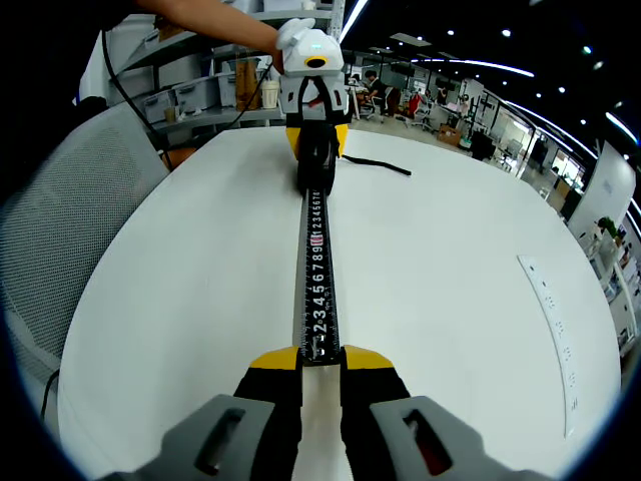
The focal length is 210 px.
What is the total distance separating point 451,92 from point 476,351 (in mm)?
6164

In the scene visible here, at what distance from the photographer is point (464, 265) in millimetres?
196

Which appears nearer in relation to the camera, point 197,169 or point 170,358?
point 170,358

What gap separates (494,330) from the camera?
5.53 inches

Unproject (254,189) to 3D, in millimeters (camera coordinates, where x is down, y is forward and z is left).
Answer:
(-76, 260, 90)

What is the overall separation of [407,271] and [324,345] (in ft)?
0.35

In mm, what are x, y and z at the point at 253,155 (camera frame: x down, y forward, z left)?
(-165, 341, 125)

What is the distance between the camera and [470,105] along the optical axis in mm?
3168

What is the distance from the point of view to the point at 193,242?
0.618ft

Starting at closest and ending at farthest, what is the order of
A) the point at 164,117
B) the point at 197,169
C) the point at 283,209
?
the point at 283,209
the point at 197,169
the point at 164,117

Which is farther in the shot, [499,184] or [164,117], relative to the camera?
[164,117]

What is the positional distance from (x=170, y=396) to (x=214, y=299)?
0.09 meters

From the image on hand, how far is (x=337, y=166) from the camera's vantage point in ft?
1.06

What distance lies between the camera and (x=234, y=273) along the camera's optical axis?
168 mm

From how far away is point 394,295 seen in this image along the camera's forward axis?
0.17m

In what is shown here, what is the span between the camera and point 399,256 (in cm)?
19.7

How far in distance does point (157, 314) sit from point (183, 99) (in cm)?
151.0

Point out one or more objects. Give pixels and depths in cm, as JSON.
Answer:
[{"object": "case", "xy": [316, 159], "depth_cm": 21.9}, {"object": "thin black strap", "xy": [377, 163], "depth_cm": 34.0}, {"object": "blade", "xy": [316, 276], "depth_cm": 15.9}]
